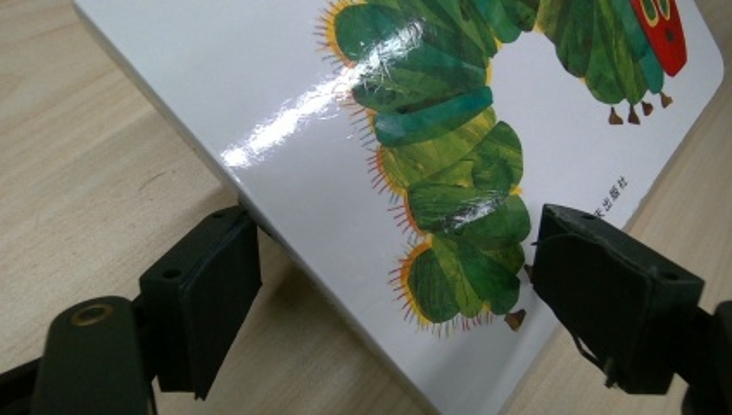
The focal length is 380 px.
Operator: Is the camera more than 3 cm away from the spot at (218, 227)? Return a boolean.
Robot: true
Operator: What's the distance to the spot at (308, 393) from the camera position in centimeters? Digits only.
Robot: 10.4
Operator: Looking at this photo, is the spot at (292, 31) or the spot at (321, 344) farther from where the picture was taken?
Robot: spot at (321, 344)
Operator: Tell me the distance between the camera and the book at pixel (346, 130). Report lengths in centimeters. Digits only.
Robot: 7.9
